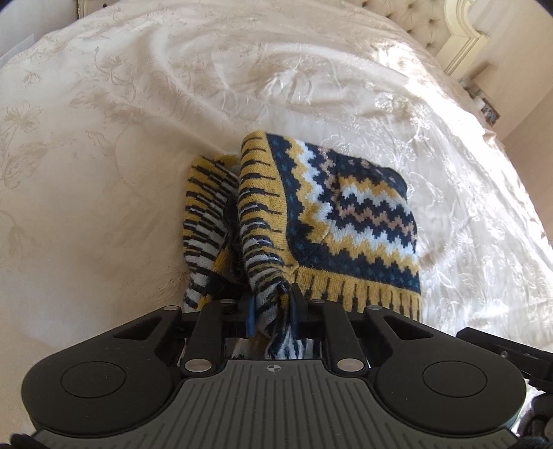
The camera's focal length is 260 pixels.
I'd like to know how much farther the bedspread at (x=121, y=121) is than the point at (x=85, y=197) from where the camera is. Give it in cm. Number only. 4.6
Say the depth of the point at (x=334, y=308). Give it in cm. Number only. 9.5
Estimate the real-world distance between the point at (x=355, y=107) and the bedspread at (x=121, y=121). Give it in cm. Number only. 36.5
